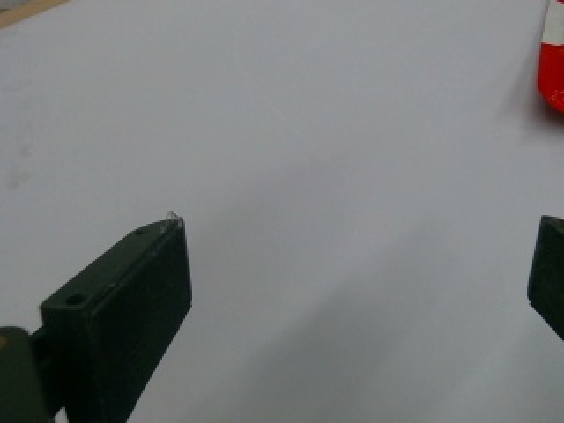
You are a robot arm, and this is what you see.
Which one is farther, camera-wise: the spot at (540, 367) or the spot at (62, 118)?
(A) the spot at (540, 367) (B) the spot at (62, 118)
(B)
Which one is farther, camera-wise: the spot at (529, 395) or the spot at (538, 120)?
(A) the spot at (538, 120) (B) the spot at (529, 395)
(A)
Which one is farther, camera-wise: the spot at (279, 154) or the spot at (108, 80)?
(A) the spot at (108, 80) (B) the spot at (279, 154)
(A)
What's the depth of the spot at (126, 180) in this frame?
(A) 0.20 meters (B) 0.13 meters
(A)
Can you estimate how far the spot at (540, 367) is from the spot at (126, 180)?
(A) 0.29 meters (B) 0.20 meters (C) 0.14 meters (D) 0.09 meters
(B)
